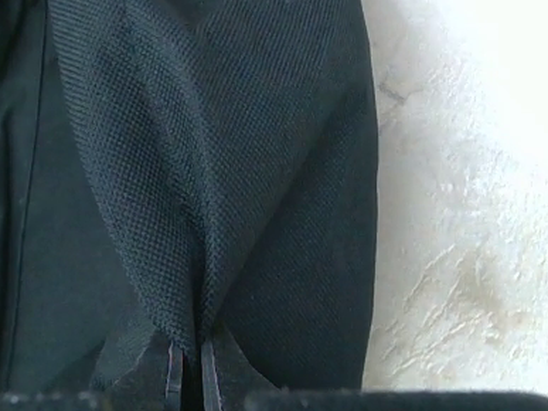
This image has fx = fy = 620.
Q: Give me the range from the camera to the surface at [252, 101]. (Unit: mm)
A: 137 millimeters
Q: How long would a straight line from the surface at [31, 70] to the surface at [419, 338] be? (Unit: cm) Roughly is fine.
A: 21 centimeters
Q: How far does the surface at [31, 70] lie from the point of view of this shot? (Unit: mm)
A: 288 millimeters
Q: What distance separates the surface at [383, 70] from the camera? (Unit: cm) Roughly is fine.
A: 25 centimeters
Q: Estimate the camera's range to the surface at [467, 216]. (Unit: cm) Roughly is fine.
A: 24 centimeters
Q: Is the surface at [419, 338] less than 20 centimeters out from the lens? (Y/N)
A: N
